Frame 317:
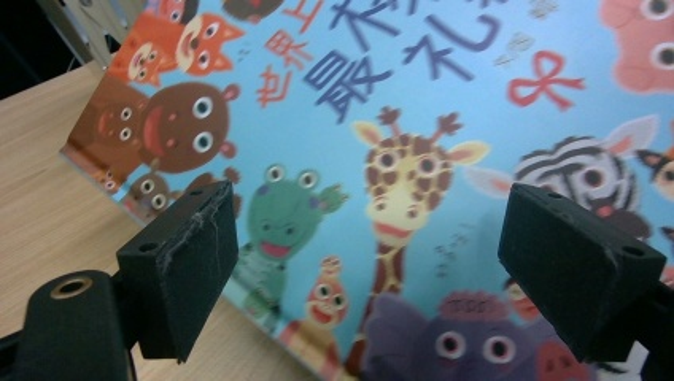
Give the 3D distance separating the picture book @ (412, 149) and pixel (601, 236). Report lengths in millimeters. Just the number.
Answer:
74
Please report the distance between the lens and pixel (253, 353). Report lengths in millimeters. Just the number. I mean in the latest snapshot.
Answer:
168
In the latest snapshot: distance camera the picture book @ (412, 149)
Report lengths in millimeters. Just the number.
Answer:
133
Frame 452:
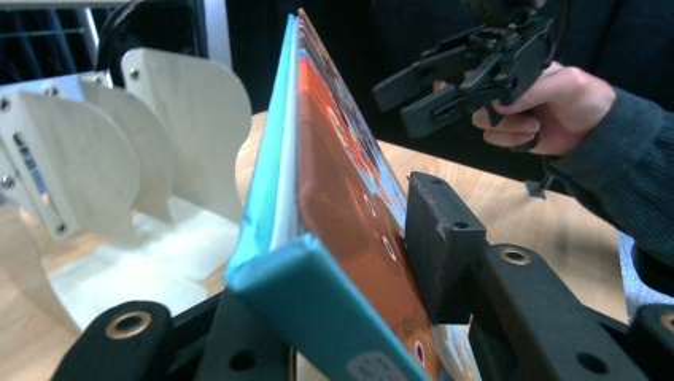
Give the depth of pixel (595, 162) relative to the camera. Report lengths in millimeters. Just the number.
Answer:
296
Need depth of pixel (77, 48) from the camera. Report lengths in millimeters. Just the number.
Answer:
1598
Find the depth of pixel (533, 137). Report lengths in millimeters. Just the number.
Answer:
302
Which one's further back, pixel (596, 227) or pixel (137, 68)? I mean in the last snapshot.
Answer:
pixel (596, 227)
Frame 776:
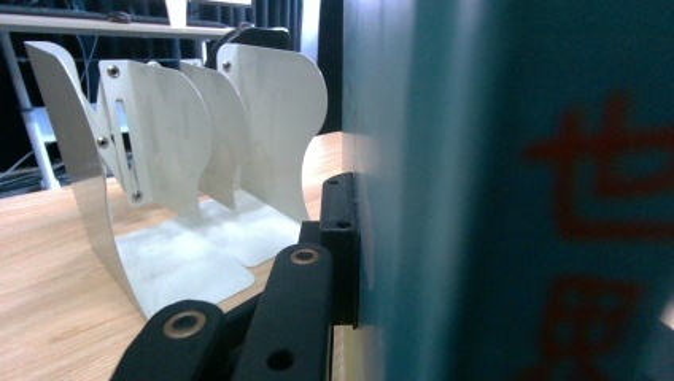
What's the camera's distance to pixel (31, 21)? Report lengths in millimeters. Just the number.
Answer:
1127
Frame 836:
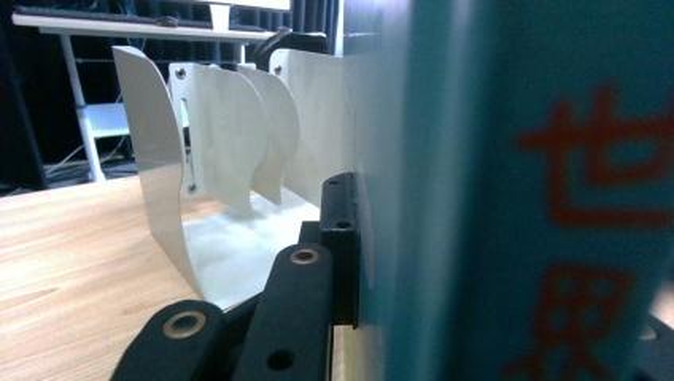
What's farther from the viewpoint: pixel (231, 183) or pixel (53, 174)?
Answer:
pixel (53, 174)
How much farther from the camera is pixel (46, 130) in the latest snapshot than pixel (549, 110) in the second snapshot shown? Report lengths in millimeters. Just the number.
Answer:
1297
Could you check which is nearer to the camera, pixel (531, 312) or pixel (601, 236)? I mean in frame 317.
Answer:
pixel (601, 236)
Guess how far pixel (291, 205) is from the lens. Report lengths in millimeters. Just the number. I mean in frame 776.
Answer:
377
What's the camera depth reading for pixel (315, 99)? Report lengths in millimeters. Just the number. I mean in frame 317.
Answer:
156
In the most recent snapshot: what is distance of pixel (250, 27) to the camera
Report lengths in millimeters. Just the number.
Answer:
1618
